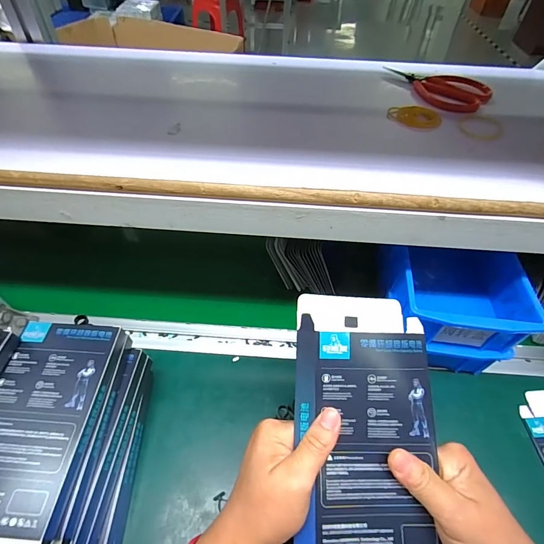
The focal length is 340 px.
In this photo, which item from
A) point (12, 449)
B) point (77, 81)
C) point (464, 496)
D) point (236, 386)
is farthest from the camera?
point (77, 81)

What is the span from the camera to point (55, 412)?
286mm

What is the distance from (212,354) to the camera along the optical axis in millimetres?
435

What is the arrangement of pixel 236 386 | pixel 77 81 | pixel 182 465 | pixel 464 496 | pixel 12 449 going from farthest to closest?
pixel 77 81
pixel 236 386
pixel 182 465
pixel 12 449
pixel 464 496

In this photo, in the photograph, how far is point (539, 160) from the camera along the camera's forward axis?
36.0 cm

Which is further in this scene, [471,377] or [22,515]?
[471,377]

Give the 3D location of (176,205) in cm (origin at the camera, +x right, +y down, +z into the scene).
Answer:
(-8.6, -5.9, 30.6)

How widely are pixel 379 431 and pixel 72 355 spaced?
27.7cm

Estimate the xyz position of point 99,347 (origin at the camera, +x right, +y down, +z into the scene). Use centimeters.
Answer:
(-16.2, 7.1, 32.0)

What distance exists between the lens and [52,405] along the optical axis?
290mm

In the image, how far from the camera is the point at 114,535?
30.3cm

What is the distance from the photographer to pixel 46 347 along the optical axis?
32.1 cm

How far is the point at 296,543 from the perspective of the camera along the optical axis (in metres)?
0.241

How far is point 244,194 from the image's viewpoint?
0.293 m

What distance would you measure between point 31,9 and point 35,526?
0.608m

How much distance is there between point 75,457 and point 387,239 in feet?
1.060

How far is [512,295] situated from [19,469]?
496mm

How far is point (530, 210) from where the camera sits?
291mm

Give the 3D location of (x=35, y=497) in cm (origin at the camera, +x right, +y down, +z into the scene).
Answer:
(-17.3, 16.5, 25.0)

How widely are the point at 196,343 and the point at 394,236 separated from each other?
282 mm

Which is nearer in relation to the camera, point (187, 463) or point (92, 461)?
point (92, 461)

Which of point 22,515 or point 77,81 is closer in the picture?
point 22,515

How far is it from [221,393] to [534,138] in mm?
459
